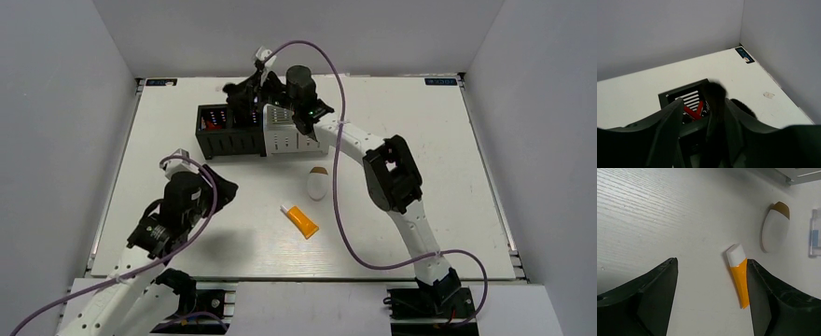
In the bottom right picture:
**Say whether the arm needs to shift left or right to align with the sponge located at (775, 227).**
right

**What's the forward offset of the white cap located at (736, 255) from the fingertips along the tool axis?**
10.9cm

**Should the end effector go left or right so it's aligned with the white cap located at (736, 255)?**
right

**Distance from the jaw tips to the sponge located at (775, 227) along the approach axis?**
18.1cm

